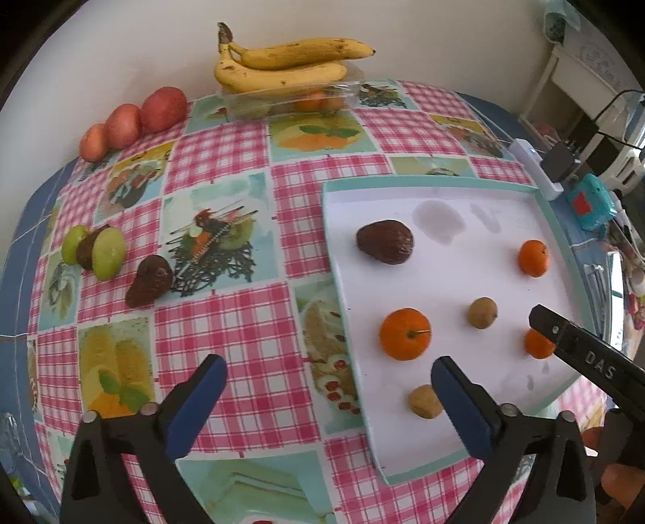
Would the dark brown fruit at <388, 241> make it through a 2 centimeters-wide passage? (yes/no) No.
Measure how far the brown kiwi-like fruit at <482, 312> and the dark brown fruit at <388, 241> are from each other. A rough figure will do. 9 centimeters
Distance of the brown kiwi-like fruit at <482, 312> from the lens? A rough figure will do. 16 centimeters or so.
